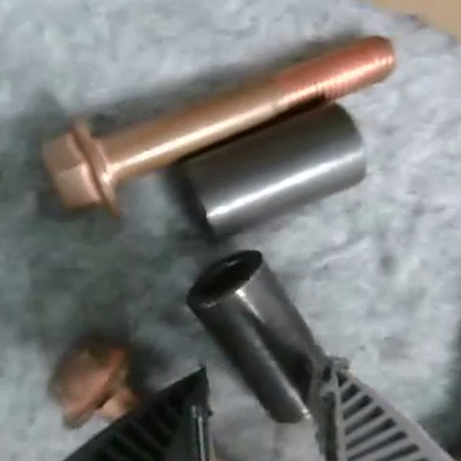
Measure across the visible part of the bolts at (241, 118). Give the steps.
True span ≈ 7.0 cm
Endpoints: (51, 177), (386, 74)
Span in the image = √((386 - 51)² + (177 - 74)²) = 350 px
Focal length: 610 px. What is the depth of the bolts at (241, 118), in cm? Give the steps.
Depth = focal length · true span / span in the image = 610 · 7.0 / 350 = 12.2 cm
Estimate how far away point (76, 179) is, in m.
0.113
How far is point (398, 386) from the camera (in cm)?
13.8
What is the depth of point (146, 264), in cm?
12.6
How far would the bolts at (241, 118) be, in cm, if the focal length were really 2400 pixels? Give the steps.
Depth = focal length · true span / span in the image = 2400 · 7.0 / 350 = 48.0 cm
